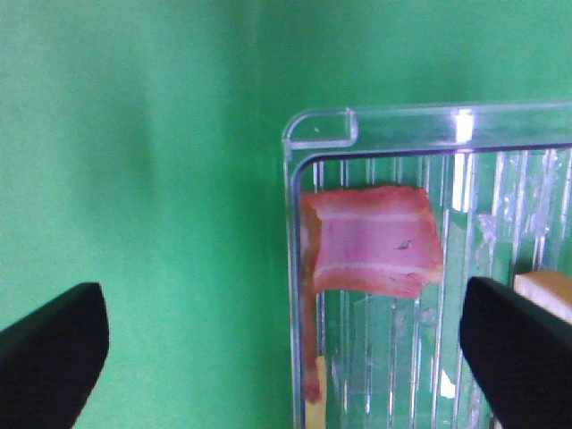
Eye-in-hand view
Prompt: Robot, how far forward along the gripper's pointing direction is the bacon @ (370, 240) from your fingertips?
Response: around 6.6 cm

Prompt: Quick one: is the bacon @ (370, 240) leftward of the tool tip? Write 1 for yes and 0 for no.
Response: 0

